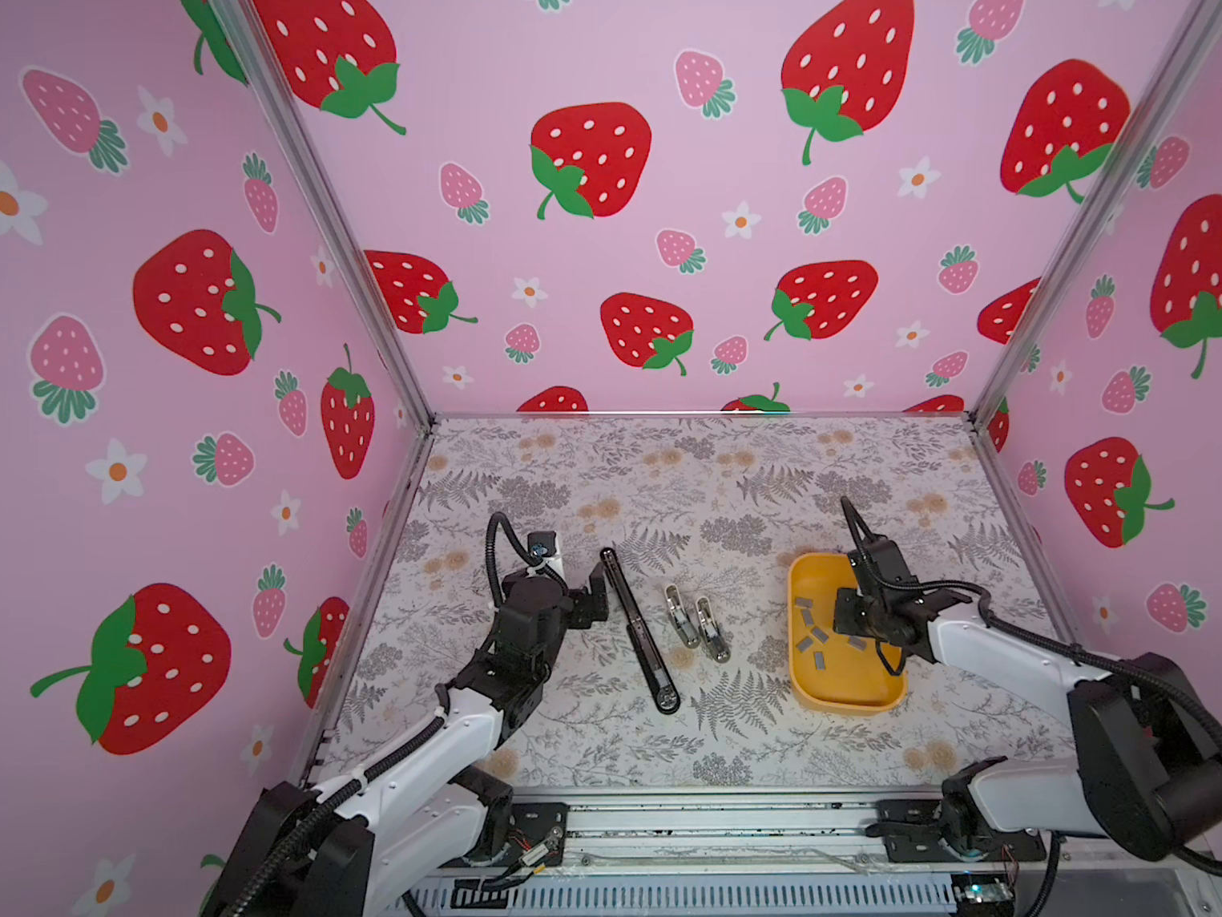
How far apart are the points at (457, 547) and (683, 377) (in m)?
0.543
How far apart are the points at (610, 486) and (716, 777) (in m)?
0.540
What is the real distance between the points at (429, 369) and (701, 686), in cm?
80.9
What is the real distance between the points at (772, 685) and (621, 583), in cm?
28.7
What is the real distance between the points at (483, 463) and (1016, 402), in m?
1.085
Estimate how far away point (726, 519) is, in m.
1.074
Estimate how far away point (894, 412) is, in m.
1.271
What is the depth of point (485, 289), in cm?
105.3
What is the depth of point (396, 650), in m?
0.917
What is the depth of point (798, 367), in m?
1.187
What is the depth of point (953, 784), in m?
0.678
